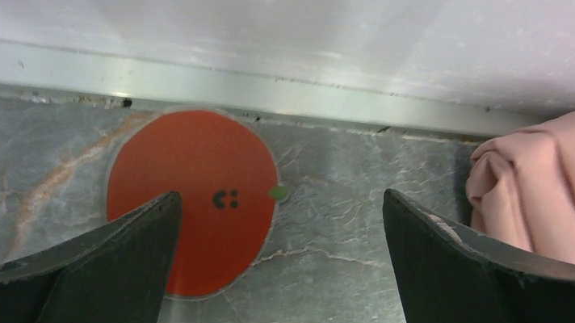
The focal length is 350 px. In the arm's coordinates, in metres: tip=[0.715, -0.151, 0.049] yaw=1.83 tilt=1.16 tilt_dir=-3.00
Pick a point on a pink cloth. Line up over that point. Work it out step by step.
Pink cloth: pixel (544, 182)
Spot straight below the gripper: (267, 205)
Offset right in the image ≈ 0.125 m
Offset up in the image ≈ 0.009 m
Image right, in the arm's axes = (cos(yaw), sin(yaw)) = (cos(1.83), sin(1.83)) = (-0.256, 0.967)
Image up, in the arm's axes = (-sin(yaw), cos(yaw)) = (-0.967, -0.256)
Move = offset right * image right + offset up * image up = 0.125 * (-0.256, 0.967) + 0.009 * (-0.967, -0.256) = (-0.041, 0.119) m
New position = tip + move = (0.715, -0.151) + (-0.041, 0.119) = (0.674, -0.032) m
Length of the move = sqrt((-0.041)^2 + 0.119^2) = 0.126 m
Lined up before the move (within 0.02 m)? 0.126 >= 0.02, so no
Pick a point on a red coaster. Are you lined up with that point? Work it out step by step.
Red coaster: pixel (195, 154)
Spot straight below the gripper: (267, 205)
Offset right in the image ≈ -0.035 m
Offset up in the image ≈ 0.023 m
Image right, in the arm's axes = (cos(yaw), sin(yaw)) = (cos(1.83), sin(1.83)) = (-0.256, 0.967)
Image up, in the arm's axes = (-sin(yaw), cos(yaw)) = (-0.967, -0.256)
Move = offset right * image right + offset up * image up = -0.035 * (-0.256, 0.967) + 0.023 * (-0.967, -0.256) = (-0.013, -0.040) m
New position = tip + move = (0.715, -0.151) + (-0.013, -0.040) = (0.702, -0.191) m
Length of the move = sqrt((-0.013)^2 + (-0.040)^2) = 0.042 m
Lined up (within 0.02 m)? 0.042 >= 0.02, so no
